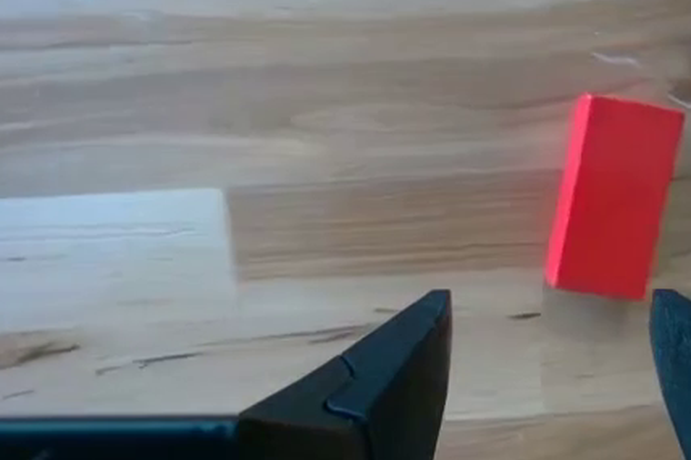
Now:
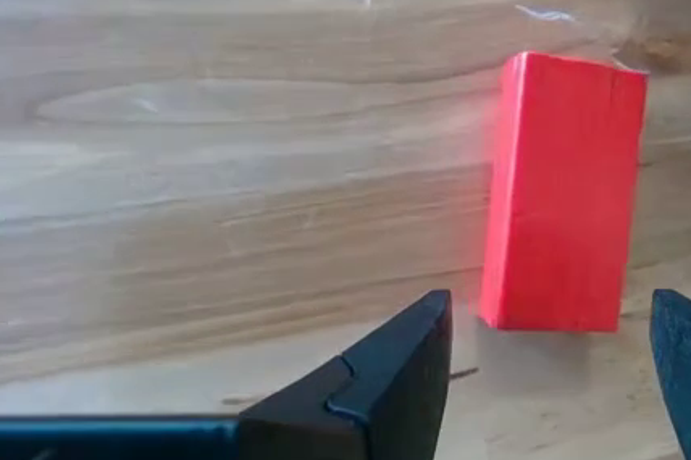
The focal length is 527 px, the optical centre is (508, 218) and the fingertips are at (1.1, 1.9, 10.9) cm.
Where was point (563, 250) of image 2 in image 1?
[606, 240]
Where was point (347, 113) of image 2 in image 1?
[467, 129]
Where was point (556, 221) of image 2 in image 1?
[602, 219]
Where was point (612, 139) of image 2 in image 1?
[651, 161]
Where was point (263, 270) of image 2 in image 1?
[405, 229]
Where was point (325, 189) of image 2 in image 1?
[449, 179]
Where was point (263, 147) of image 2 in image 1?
[412, 148]
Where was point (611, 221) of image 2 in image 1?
[644, 222]
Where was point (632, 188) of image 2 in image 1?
[663, 198]
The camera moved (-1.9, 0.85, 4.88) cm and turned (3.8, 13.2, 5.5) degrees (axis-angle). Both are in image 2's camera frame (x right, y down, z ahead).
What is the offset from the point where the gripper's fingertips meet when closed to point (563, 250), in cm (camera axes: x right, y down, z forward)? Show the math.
Match in image 1: (606, 240)
Lens distortion: small
With the camera's turn undone = (606, 240) rotated by (-3.8, -13.2, -5.5) degrees = (487, 271)
Parallax in x = 487 − 563 = -76 px
Pixels from centre = 487 − 508 = -21 px
Depth = (focal length × move right − pixels from centre × move ahead) / parallax = (527 × (-1.9) − (-21) × 4.88) / (-76) = (-1001.3 − (-102.48)) / (-76) = -898.82 / (-76) = 11.8 cm
Right of the camera = (x − centre x) × depth / focal length = (563 − 508) × 11.8 / 527 = 1.2 cm
Down from the camera = (y − centre y) × depth / focal length = (250 − 218) × 11.8 / 527 = 0.7 cm
Offset = (right, down, depth) − fingertips = (1.2, 0.7, 11.8) − (1.1, 1.9, 10.9) = (0.1, -1.2, 0.9) cm
If I closed now, would that point be between the fingertips? maybe
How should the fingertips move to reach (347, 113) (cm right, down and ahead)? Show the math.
Match in image 1: (467, 129)
Lens distortion: small
With the camera's turn undone = (467, 129) rotated by (-3.8, -13.2, -5.5) degrees = (334, 172)
Parallax in y = 172 − 113 = 59 px
Pixels from centre = 172 − 218 = -46 px
Depth = (focal length × move down − pixels from centre × move ahead) / parallax = (527 × 0.85 − (-46) × 4.88) / 59 = (447.95 − (-224.48)) / 59 = 672.43 / 59 = 11.4 cm
Right of the camera = (x − centre x) × depth / focal length = (347 − 508) × 11.4 / 527 = -3.5 cm
Down from the camera = (y − centre y) × depth / focal length = (113 − 218) × 11.4 / 527 = -2.3 cm
Offset = (right, down, depth) − fingertips = (-3.5, -2.3, 11.4) − (1.1, 1.9, 10.9) = (-4.6, -4.2, 0.5) cm
If I closed now, would that point be between the fingertips? no
